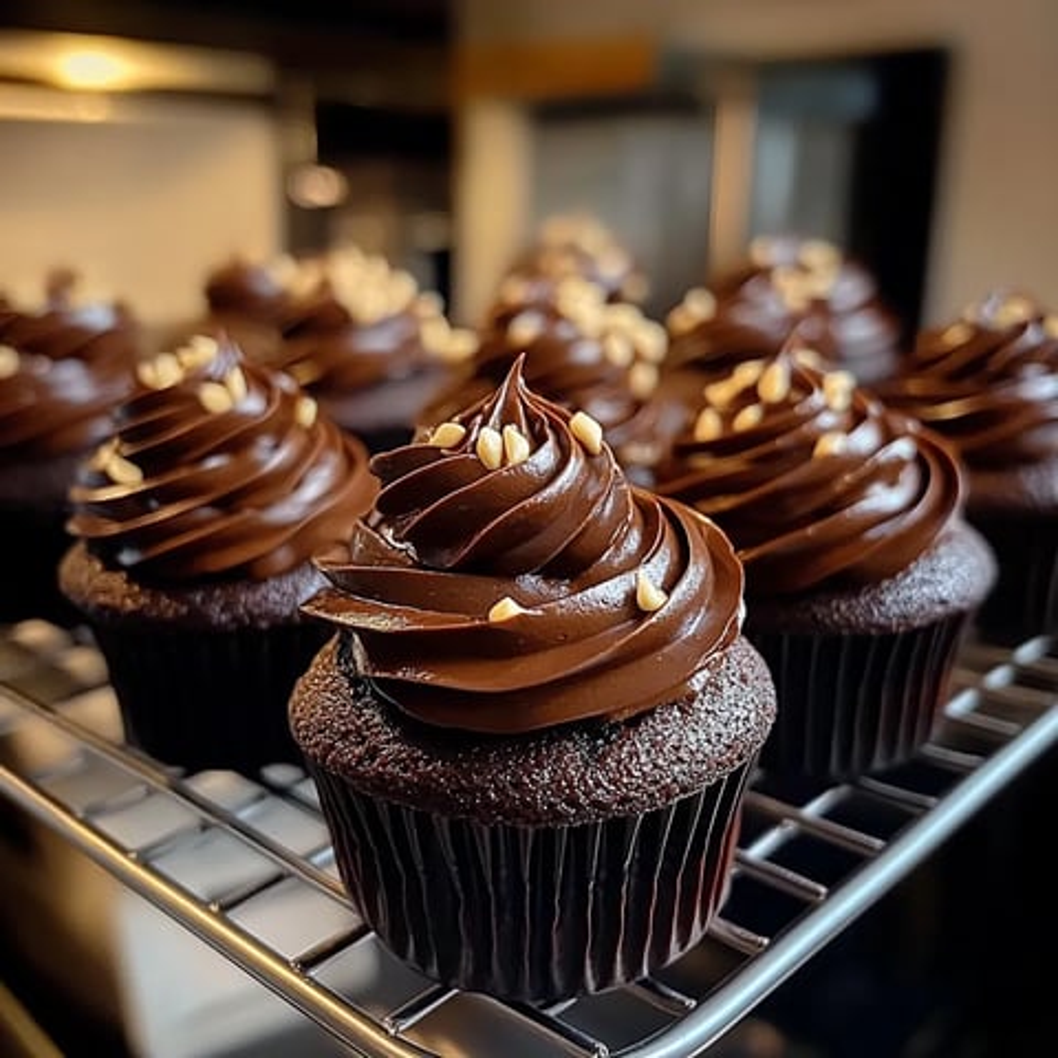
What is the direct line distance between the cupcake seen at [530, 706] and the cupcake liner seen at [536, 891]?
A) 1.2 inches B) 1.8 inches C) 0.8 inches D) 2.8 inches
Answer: A
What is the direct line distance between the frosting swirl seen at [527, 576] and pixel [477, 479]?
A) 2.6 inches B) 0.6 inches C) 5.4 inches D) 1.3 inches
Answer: B
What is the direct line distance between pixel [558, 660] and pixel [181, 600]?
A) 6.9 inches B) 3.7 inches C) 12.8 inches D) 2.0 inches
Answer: B
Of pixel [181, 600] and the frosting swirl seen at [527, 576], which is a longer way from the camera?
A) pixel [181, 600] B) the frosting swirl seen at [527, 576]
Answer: A
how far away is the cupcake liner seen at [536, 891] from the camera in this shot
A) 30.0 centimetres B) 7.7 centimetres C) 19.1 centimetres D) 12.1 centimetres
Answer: A
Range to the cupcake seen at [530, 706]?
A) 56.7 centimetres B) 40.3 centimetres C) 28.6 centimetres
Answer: C
